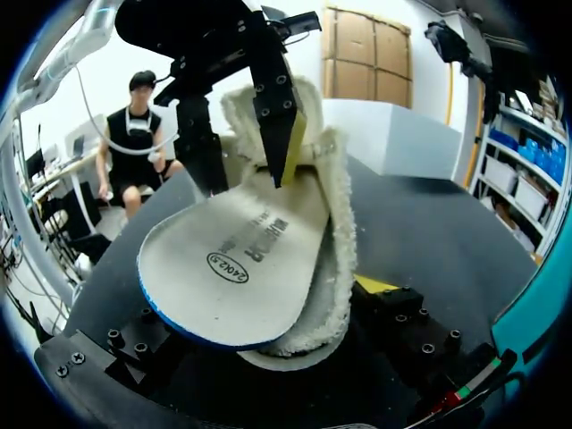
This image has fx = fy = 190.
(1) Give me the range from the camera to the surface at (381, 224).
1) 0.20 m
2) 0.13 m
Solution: 1
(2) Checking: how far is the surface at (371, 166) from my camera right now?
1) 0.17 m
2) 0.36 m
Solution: 2
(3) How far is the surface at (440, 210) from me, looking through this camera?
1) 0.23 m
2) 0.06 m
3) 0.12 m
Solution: 1
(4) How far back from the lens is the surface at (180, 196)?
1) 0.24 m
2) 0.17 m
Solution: 1
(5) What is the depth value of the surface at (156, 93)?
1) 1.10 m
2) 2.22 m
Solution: 1
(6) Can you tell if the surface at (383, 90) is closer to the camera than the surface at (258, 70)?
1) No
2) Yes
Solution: 1
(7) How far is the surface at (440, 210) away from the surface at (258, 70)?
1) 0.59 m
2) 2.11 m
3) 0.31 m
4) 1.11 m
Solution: 3
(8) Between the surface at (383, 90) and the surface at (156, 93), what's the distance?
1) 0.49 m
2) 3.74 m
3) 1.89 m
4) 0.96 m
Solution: 3
